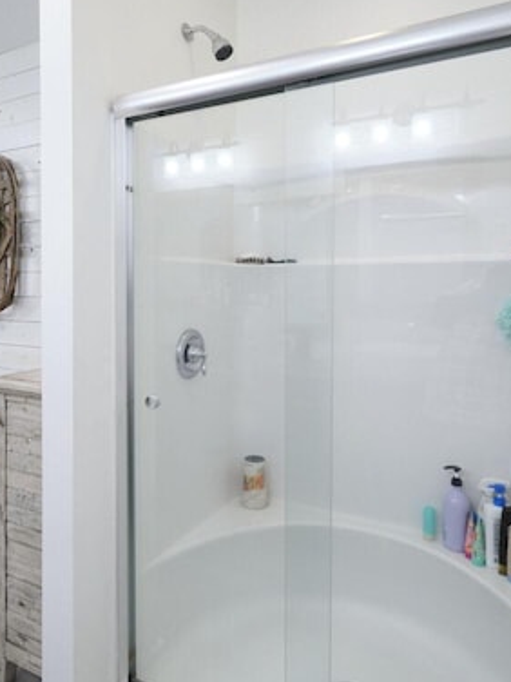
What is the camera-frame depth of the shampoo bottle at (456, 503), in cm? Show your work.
Edge pixels: (457, 465), (453, 552)
Real size across the view ≈ 30.1 cm
Size in pixels = √((457 − 453)² + (552 − 465)²) = 87 px
Focal length ≈ 530 px
Distance = focal length × real size ÷ size in pixels = 530 × 30.1 ÷ 87 = 183.4 cm
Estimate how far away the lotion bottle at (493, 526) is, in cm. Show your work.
Edge pixels: (498, 481), (487, 566)
Real size across the view ≈ 27.8 cm
Size in pixels = √((498 − 487)² + (566 − 481)²) = 86 px
Distance = focal length × real size ÷ size in pixels = 530 × 27.8 ÷ 86 = 171.3 cm
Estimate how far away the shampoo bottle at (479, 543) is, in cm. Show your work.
Edge pixels: (478, 515), (478, 566)
Real size across the view ≈ 16.8 cm
Size in pixels = 566 − 515 = 51 px
Distance = focal length × real size ÷ size in pixels = 530 × 16.8 ÷ 51 = 174.6 cm
